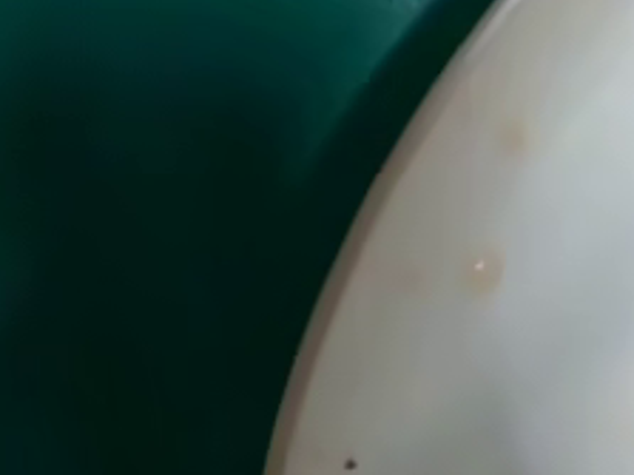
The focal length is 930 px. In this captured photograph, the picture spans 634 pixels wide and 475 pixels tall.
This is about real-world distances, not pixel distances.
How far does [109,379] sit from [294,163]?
3.0 cm

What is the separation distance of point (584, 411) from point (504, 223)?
2.3cm

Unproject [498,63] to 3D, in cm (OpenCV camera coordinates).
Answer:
(1.8, -1.7, 9.3)

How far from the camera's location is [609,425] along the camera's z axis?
100 mm

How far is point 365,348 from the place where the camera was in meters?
0.097

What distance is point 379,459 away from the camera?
0.323 ft

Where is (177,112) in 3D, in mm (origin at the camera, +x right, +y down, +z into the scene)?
(-14, -12, 96)

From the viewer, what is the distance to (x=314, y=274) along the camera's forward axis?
0.325 ft

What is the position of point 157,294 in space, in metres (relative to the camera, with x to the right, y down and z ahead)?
(-0.017, 0.006, 0.099)

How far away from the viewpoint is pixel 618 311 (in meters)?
0.099

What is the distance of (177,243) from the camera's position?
9.8cm

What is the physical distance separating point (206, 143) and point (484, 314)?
3.4 centimetres

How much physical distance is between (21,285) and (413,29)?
0.048m

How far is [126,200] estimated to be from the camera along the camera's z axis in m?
0.098

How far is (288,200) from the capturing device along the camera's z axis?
98 millimetres

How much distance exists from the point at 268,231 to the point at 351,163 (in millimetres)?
11

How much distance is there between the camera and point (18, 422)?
0.100 m

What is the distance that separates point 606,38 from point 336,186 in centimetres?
3.1
